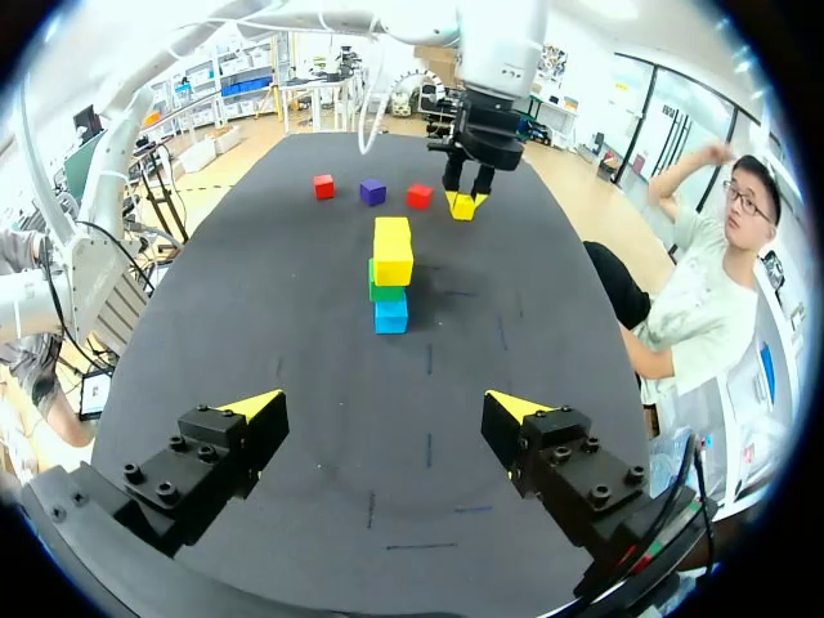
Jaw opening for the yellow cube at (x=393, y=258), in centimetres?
3.0 cm

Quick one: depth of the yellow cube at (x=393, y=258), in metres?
0.214 m

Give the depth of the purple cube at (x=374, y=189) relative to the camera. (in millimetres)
389 mm

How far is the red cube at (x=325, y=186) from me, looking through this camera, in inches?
15.9 in

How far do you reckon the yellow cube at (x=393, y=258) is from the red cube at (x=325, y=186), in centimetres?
26.7 cm

